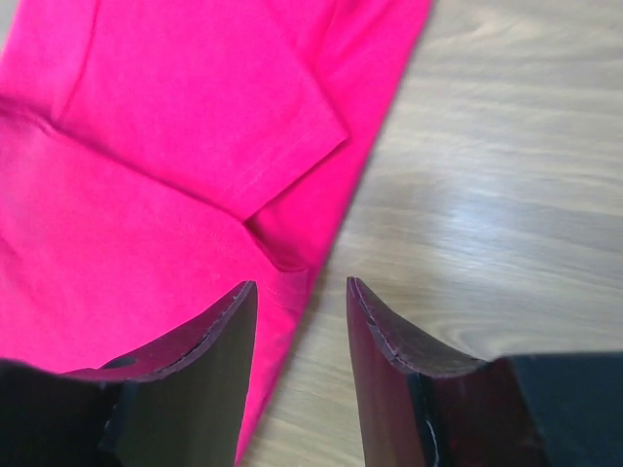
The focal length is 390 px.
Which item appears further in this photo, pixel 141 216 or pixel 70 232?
pixel 70 232

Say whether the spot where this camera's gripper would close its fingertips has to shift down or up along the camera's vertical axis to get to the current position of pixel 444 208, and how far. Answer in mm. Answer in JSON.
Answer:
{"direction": "up", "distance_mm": 34}

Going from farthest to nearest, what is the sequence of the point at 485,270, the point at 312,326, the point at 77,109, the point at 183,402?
the point at 77,109 → the point at 312,326 → the point at 485,270 → the point at 183,402

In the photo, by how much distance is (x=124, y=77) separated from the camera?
0.789 ft

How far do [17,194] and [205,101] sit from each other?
0.518 ft

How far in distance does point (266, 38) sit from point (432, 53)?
93 mm

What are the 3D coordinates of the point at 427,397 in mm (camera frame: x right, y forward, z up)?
(14, 46, -19)

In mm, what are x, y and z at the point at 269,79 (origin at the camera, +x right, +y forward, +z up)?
(-25, 219, 90)

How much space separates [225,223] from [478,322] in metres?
0.149

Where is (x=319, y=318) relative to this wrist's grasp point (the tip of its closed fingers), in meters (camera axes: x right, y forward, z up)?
(0.009, 0.075, -0.029)

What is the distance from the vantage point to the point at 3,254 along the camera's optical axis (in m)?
0.276

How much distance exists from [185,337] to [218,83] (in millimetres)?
181

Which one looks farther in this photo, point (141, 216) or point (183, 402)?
point (141, 216)

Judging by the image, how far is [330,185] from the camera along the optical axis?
0.214m

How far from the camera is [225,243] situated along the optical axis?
8.82 inches

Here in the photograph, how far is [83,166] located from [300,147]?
0.146m

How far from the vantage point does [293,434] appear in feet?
0.760

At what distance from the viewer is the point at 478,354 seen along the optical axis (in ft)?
0.668

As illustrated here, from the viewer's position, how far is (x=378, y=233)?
21.4 cm

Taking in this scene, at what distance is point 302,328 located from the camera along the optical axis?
0.747 ft

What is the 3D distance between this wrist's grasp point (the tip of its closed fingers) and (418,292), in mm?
88

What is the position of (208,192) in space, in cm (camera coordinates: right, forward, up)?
(-6.2, 22.7, 2.6)

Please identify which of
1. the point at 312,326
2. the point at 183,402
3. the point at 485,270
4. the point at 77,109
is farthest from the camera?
the point at 77,109

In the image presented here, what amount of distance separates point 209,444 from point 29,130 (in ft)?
0.909

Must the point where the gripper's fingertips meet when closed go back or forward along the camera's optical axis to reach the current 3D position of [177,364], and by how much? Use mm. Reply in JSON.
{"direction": "back", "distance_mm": 79}

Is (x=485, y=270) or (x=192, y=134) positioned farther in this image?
(x=192, y=134)

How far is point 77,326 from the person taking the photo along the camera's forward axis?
0.264 metres
